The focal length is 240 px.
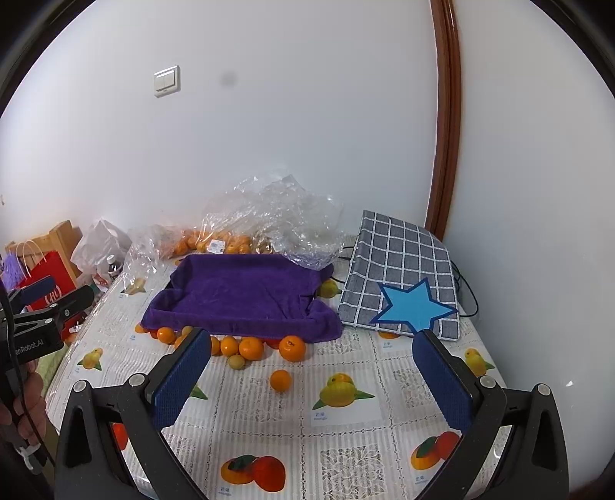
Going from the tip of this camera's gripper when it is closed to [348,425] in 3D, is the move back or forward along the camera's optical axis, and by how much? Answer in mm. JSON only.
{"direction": "forward", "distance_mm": 132}

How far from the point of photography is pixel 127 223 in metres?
0.675

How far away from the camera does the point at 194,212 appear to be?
67.7 centimetres

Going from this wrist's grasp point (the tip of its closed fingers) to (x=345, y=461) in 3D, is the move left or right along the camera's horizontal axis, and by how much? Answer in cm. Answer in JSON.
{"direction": "right", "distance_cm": 4.1}

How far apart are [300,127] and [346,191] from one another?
0.749 ft

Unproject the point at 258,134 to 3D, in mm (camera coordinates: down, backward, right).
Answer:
(-346, -566, -147)

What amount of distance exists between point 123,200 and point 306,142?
673mm

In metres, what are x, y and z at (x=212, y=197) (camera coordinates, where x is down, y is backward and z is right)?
(-0.197, -0.655, -0.303)

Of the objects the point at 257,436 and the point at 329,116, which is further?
the point at 329,116

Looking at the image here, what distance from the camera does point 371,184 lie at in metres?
0.652

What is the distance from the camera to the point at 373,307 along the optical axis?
42.5 centimetres

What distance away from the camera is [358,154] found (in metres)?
0.605

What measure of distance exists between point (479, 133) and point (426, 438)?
650mm

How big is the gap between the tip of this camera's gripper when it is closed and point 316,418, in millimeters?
226

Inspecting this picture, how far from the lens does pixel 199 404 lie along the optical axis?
0.278 metres

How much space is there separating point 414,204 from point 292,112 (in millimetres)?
461

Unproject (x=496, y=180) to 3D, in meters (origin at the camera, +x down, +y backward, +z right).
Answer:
(-0.185, -0.396, 0.420)

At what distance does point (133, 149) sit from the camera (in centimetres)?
53.8

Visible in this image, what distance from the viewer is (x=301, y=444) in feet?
0.786

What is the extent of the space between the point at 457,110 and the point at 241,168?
0.645 meters

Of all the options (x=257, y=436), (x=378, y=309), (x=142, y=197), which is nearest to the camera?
(x=257, y=436)

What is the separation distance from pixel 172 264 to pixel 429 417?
2.235 ft

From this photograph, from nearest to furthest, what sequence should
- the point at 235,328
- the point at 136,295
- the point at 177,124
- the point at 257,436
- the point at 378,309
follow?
the point at 257,436 → the point at 235,328 → the point at 378,309 → the point at 136,295 → the point at 177,124

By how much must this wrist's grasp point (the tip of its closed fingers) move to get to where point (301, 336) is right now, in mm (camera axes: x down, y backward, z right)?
(89, -258, -20)

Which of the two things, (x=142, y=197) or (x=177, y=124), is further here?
(x=142, y=197)

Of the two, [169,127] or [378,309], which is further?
[169,127]

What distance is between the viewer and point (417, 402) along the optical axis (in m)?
0.279
